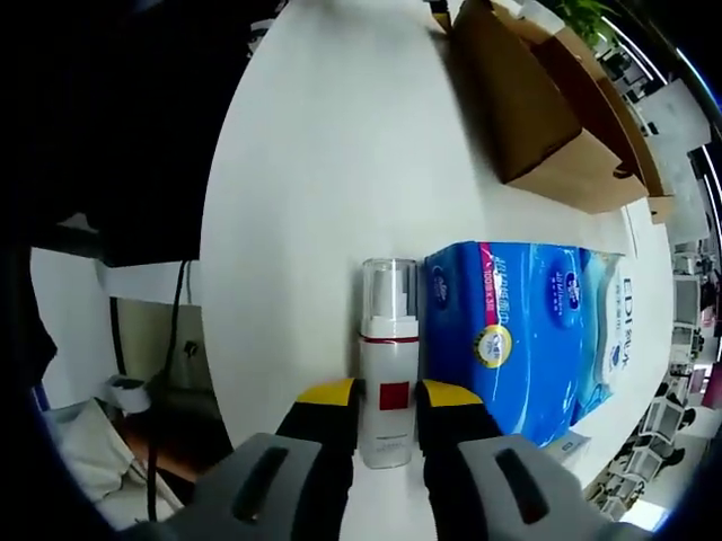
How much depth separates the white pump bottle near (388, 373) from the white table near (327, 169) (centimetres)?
About 4 centimeters
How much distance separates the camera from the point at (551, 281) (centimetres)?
About 10 centimeters
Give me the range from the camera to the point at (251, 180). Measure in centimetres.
About 14 centimeters
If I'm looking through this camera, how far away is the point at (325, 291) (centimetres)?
About 14 centimeters
